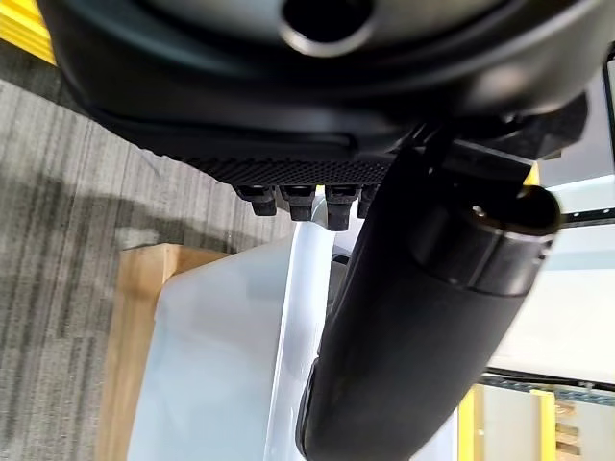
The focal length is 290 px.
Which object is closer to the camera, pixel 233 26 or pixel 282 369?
pixel 233 26

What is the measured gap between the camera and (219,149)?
0.07m

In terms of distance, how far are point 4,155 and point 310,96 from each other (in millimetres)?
616

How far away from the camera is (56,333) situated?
458mm

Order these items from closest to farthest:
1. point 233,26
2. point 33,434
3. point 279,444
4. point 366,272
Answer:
point 233,26 → point 366,272 → point 279,444 → point 33,434

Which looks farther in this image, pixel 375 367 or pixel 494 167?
pixel 375 367

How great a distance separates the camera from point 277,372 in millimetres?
204

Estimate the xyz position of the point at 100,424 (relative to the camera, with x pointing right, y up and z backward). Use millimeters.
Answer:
(-372, -306, -486)

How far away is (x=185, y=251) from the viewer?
0.48 metres

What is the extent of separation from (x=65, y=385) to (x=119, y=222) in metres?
0.28

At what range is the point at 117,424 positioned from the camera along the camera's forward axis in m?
0.47

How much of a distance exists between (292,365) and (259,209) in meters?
0.12

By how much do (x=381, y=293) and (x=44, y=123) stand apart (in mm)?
642

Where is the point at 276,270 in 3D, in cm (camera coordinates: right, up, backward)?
(-3.7, -2.4, -23.9)

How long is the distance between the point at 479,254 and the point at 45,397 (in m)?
0.64

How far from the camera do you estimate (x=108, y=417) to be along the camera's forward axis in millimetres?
489

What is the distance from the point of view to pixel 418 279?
2.64 inches

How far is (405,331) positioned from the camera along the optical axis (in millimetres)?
74

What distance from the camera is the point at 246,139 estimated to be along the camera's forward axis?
0.06 metres

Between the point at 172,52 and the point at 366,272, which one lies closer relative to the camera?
the point at 172,52

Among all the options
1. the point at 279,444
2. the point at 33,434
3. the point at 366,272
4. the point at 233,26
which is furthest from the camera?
the point at 33,434

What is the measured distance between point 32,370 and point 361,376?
58.9 centimetres

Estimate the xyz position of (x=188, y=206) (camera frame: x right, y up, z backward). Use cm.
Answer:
(-29.1, 7.6, -63.7)
